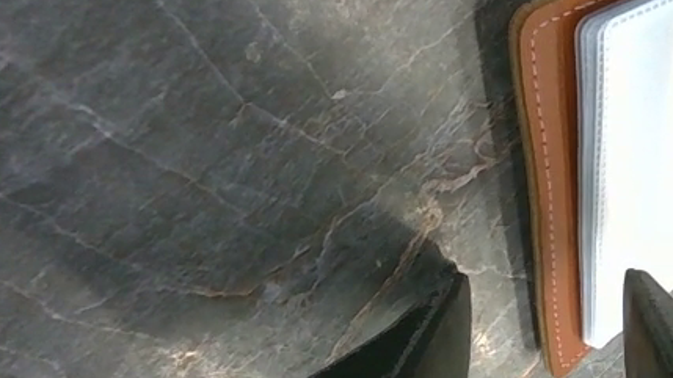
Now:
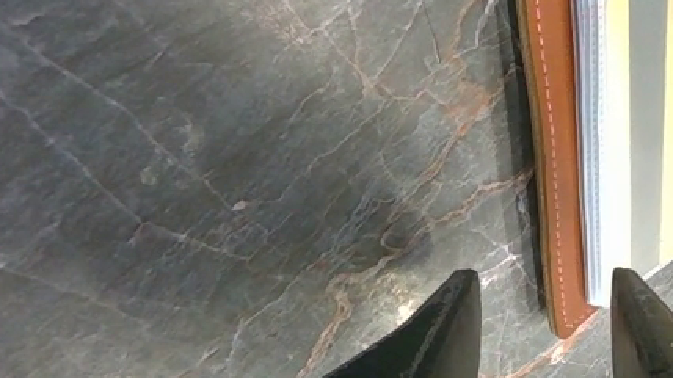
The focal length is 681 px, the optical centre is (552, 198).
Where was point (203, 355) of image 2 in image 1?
[295, 252]
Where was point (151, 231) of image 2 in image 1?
[253, 113]
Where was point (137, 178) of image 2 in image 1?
[242, 53]
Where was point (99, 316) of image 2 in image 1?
[199, 199]
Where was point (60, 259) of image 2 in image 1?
[164, 134]
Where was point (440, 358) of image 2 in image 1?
on the gripper
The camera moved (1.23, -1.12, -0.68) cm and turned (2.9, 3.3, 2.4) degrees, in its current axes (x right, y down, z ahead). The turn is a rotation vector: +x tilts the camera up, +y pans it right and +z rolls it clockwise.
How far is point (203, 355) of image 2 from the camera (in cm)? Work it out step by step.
In image 1: (295, 252)
Lens distortion: small
Without the rotation = (295, 252) rotated by (-2.9, -3.3, -2.4) degrees = (251, 300)
Parallax in y = 300 − 355 = -55 px
Pixels from centre = 300 − 198 = 102 px
Depth = (focal length × move down − pixels from centre × move ahead) / parallax = (681 × (-1.12) − 102 × (-0.68)) / (-55) = (-762.72 − (-69.36)) / (-55) = -693.36 / (-55) = 12.6 cm
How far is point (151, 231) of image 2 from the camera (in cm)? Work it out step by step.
In image 1: (253, 113)
Lens distortion: small
Without the rotation = (253, 113) rotated by (-2.9, -3.3, -2.4) degrees = (204, 160)
Parallax in y = 160 − 231 = -71 px
Pixels from centre = 160 − 198 = -38 px
Depth = (focal length × move down − pixels from centre × move ahead) / parallax = (681 × (-1.12) − (-38) × (-0.68)) / (-71) = (-762.72 − 25.84) / (-71) = -788.56 / (-71) = 11.1 cm
